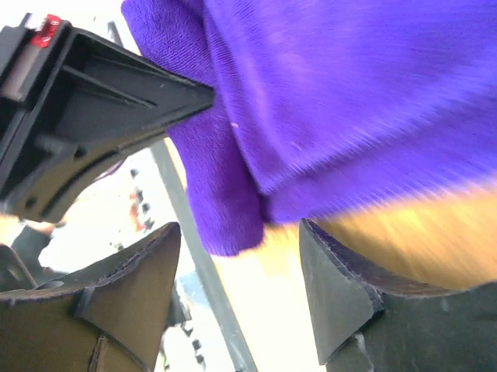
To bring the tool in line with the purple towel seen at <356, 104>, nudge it right.
